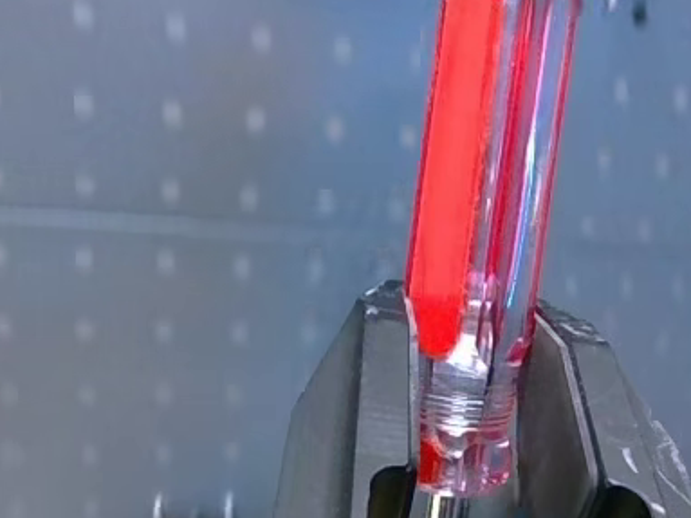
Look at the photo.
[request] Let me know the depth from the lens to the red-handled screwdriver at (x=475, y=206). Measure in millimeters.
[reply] approx. 111 mm
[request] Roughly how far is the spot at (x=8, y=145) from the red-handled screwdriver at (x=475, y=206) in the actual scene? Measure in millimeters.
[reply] approx. 167 mm
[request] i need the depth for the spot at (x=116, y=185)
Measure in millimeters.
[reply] approx. 228 mm
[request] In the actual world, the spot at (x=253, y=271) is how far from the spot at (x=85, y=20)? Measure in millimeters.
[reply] approx. 89 mm
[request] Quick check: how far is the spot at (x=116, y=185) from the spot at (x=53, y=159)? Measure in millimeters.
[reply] approx. 20 mm
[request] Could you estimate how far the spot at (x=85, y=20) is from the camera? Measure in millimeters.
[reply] approx. 217 mm
